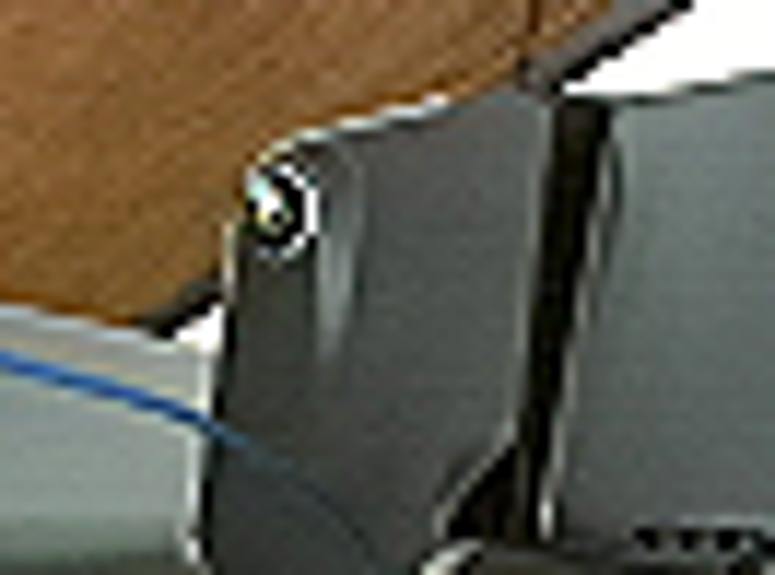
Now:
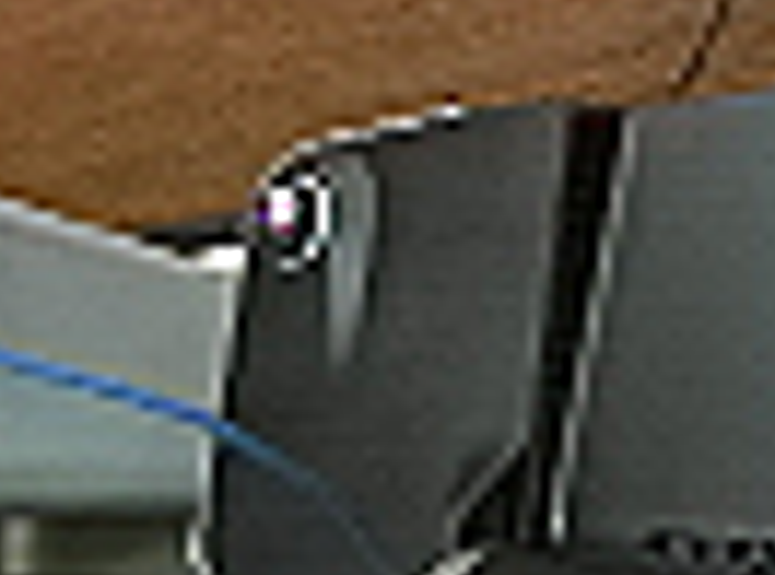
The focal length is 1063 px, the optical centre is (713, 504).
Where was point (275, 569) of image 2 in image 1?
on the gripper
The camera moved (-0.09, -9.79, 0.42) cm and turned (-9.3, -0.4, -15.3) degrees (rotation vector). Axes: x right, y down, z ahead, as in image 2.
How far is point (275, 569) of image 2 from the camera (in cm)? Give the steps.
Same point in image 1: it moves with the camera, so can't triangulate
Estimated depth: about 58.6 cm
